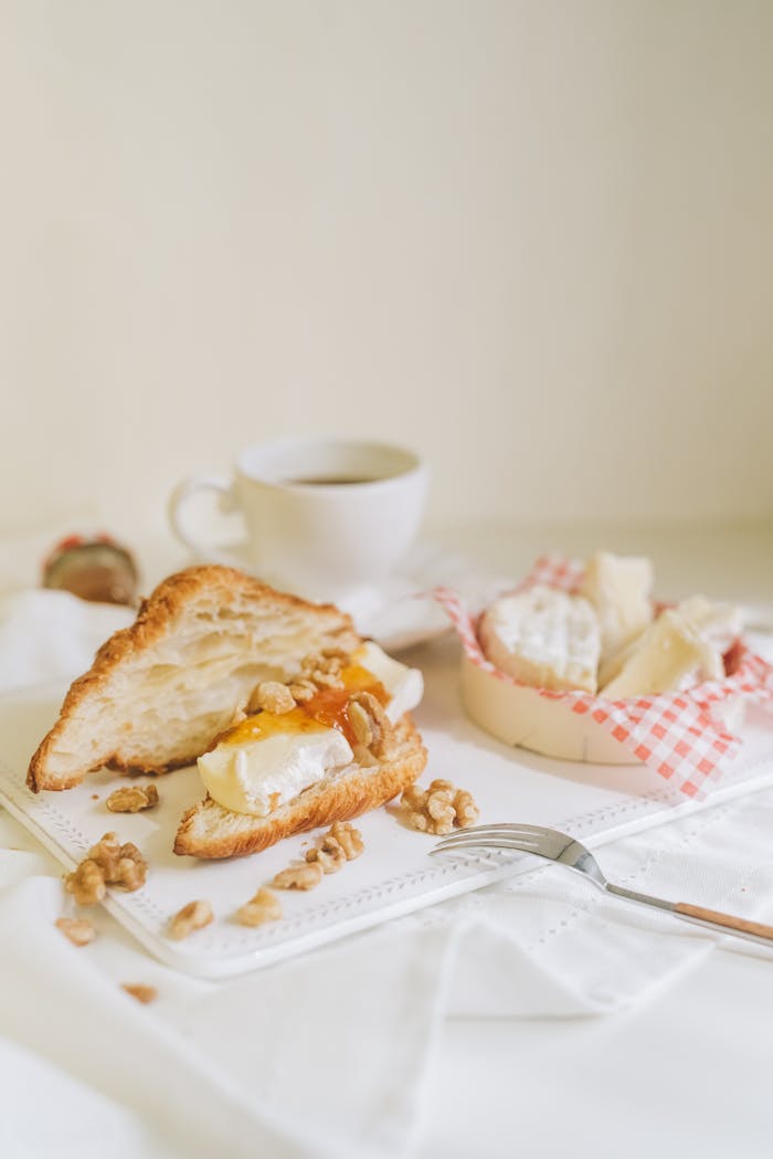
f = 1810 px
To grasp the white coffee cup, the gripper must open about 8 cm.
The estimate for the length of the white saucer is 13 cm.
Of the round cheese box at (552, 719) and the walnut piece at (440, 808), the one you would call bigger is the round cheese box.
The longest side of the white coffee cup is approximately 12 cm.
